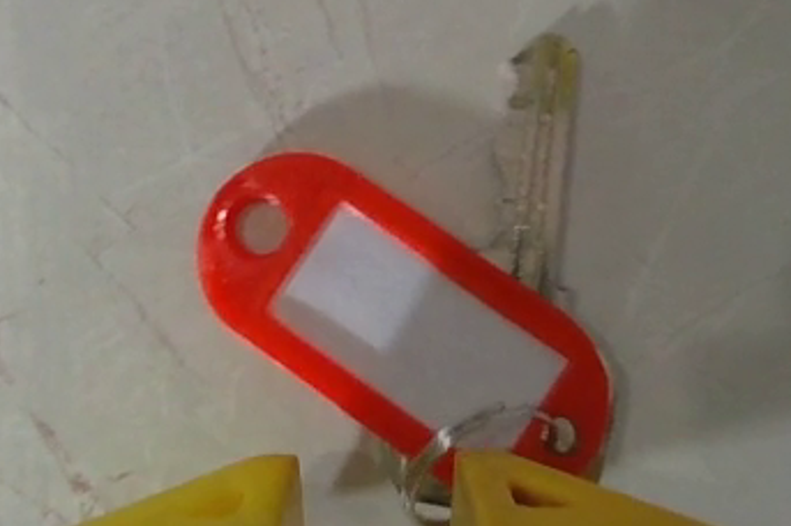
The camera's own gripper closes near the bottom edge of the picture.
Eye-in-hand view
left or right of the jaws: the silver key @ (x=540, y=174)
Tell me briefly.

Right, as far as I can tell.

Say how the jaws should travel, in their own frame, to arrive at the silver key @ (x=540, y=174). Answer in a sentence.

You'd move 1.9 cm right, 2.6 cm up and 2.5 cm forward.

